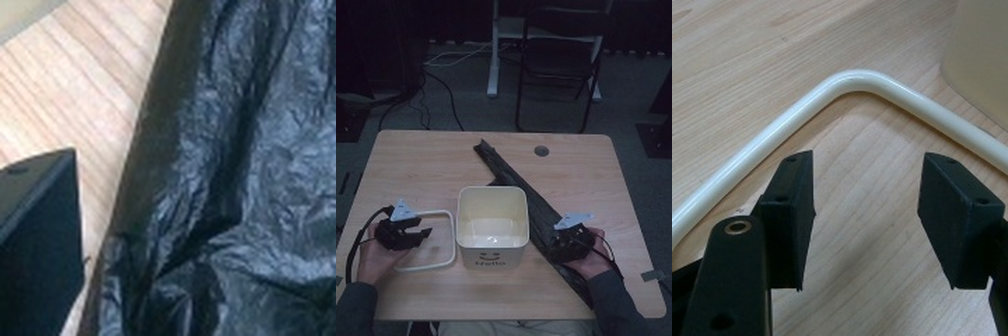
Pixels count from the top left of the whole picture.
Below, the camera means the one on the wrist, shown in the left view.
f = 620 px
> Using depth, how far is the spot at (x=54, y=111) from the spot at (x=29, y=88) in millimetres?
8mm
> Could you estimate how far the spot at (x=54, y=111) is from the camera?
[1] 228mm [2] 139mm
2
> I need to know: is the spot at (x=306, y=162) over 63mm from the camera?
[1] No [2] Yes
2
> please estimate depth for the spot at (x=171, y=111)
[1] 309mm [2] 200mm [3] 84mm [4] 129mm
4
> What is the depth value of the spot at (x=32, y=46)?
[1] 397mm [2] 240mm [3] 146mm
3
> I'd like to know how much farther the spot at (x=117, y=69) is than the spot at (x=283, y=329) from where the camera is.
[1] 13mm [2] 26mm [3] 115mm [4] 55mm
2
